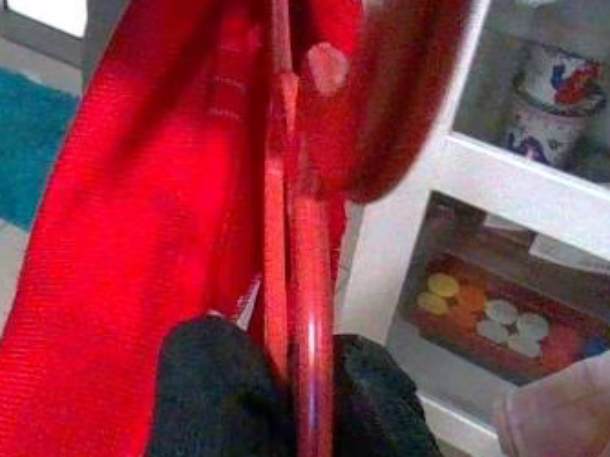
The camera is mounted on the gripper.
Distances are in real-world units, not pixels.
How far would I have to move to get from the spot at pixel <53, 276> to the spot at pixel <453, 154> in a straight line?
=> ~57.9 cm
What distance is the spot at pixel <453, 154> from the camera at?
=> ~67.2 cm
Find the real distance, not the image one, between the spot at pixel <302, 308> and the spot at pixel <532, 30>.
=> ~59.7 cm
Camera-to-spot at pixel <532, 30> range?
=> ~62.6 cm
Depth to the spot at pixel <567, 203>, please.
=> ~66.1 cm
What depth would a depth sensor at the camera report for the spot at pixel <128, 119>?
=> ~14.4 cm
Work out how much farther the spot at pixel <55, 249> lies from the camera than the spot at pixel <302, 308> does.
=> ~4.6 cm
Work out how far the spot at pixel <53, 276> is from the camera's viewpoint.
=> ~12.4 cm
